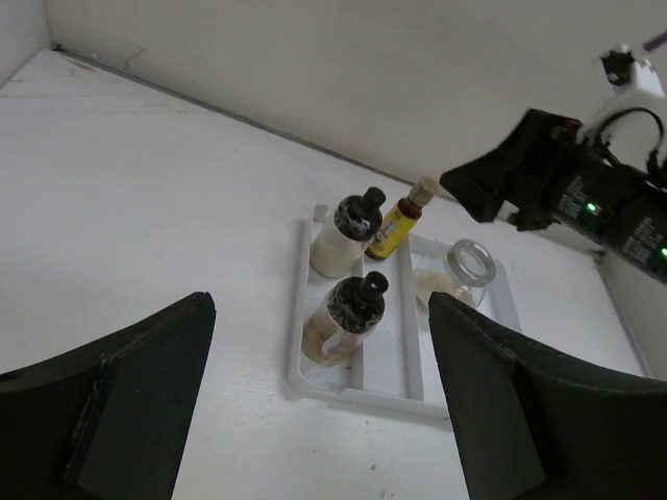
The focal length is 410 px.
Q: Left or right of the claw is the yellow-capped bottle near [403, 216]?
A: right
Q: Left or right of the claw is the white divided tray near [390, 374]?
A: right
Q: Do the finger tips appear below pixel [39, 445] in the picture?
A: no
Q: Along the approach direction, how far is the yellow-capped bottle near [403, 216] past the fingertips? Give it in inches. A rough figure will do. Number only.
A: 12
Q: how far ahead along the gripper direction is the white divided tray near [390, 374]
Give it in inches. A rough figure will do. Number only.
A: 5
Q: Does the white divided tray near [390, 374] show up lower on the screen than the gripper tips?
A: yes
